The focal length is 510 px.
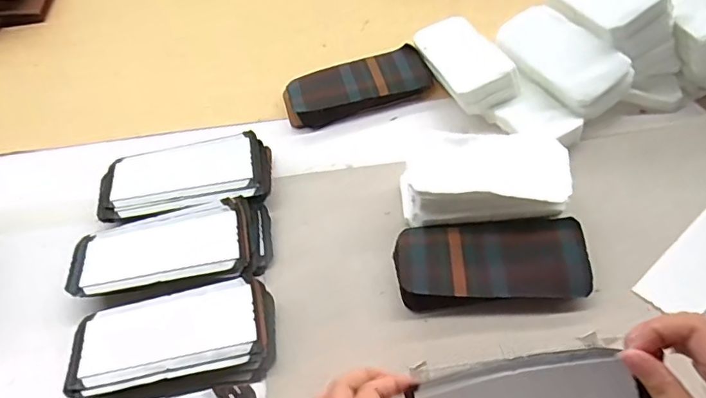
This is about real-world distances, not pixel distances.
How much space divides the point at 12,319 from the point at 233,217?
24.0 centimetres

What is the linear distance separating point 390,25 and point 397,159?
25.0 cm

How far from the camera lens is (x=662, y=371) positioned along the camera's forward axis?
1.038ft

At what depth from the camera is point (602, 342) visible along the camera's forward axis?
0.424 metres

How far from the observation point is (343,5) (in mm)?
733

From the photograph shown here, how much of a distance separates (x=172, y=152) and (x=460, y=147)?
310mm

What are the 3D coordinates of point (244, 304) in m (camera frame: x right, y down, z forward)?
(-0.095, 0.093, 0.445)

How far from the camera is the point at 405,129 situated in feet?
1.921

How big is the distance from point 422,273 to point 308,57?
1.209 feet

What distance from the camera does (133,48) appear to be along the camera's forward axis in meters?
0.744

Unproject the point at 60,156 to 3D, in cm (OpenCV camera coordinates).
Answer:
(-36.6, -5.3, 63.1)

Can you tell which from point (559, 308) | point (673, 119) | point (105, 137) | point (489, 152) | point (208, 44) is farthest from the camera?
point (208, 44)

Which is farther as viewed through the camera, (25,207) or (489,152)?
(25,207)

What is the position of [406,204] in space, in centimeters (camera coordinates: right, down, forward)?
(5.3, 0.5, 49.9)

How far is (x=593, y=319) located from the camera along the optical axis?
0.434 m

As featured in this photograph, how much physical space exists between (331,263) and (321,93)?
0.217 meters

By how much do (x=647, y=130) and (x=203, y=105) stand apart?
0.532m

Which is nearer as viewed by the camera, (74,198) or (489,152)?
(489,152)

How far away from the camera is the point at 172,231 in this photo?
50.3cm

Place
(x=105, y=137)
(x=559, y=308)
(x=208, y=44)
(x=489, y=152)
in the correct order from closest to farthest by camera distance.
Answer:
(x=559, y=308), (x=489, y=152), (x=105, y=137), (x=208, y=44)

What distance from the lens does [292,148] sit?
0.585 metres

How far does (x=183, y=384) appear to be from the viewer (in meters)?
0.415

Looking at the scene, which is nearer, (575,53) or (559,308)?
(559,308)
